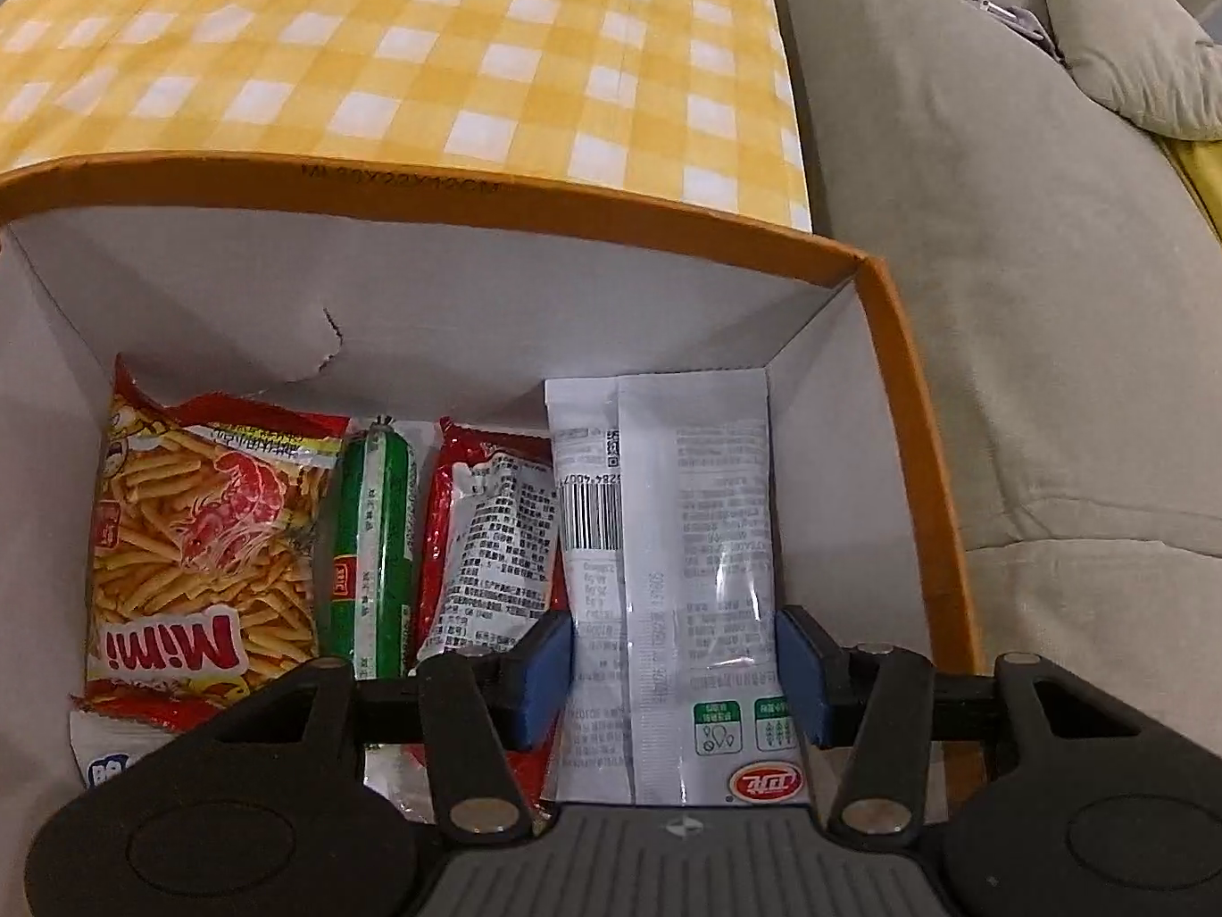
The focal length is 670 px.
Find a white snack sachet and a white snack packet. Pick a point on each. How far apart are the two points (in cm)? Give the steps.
White snack sachet: pixel (712, 735), depth ≈ 15.2 cm
White snack packet: pixel (588, 763), depth ≈ 14.7 cm
Gap in the image plane ≈ 3.0 cm
Depth gap = 15.2 − 14.7 = 0.5 cm
Total distance = √(gap in the image plane² + depth gap²) = √(3.0² + 0.5²) = 3.0 cm
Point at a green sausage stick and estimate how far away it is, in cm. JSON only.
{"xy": [369, 546], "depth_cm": 16.4}
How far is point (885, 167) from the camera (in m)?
0.533
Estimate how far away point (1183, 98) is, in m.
0.604
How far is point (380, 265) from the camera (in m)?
0.132
